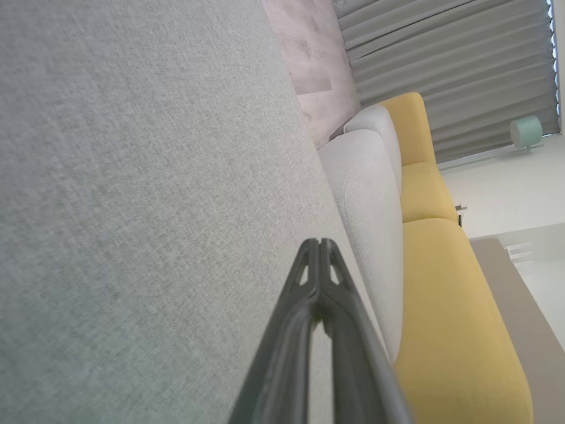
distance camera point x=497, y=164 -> Approximately 107.2 inches.
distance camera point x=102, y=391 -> Approximately 4.3 inches.
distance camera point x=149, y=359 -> Approximately 4.9 inches.
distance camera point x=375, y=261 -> Approximately 26.5 inches.
